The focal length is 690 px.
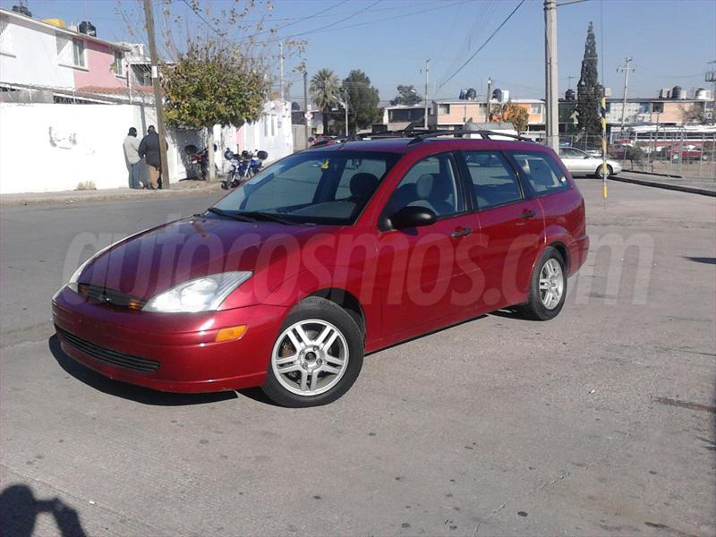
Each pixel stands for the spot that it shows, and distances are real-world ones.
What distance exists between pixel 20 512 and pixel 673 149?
125 feet

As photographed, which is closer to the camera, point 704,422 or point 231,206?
point 704,422

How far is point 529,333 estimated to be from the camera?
6.13 metres

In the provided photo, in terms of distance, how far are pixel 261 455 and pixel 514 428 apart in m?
1.51

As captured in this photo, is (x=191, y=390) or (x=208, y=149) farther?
(x=208, y=149)

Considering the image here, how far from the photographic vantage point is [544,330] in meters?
6.22

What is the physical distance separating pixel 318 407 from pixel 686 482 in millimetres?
2127

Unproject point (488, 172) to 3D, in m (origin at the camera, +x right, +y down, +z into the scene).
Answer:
(1.09, -0.81, 5.82)

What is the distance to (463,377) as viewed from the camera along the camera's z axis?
4.98 metres

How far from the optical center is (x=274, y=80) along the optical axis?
86.8 feet

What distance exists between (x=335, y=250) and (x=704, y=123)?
73.1 meters

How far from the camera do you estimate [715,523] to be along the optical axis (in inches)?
126

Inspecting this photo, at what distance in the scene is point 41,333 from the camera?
6.02 meters

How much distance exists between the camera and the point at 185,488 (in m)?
3.42

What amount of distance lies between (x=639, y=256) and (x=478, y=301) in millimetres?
5596

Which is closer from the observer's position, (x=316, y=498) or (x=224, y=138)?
(x=316, y=498)

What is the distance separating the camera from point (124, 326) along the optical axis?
13.3ft

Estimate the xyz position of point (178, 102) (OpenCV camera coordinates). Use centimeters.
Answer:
(-610, -565, 2361)

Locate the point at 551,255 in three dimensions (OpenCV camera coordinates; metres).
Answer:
(1.80, -0.12, 6.44)

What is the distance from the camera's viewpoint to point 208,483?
3.48 meters

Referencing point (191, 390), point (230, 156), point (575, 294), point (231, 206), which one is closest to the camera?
point (191, 390)

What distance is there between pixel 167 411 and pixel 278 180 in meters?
2.18

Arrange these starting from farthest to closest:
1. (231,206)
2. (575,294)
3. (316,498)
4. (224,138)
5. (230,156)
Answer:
1. (224,138)
2. (230,156)
3. (575,294)
4. (231,206)
5. (316,498)
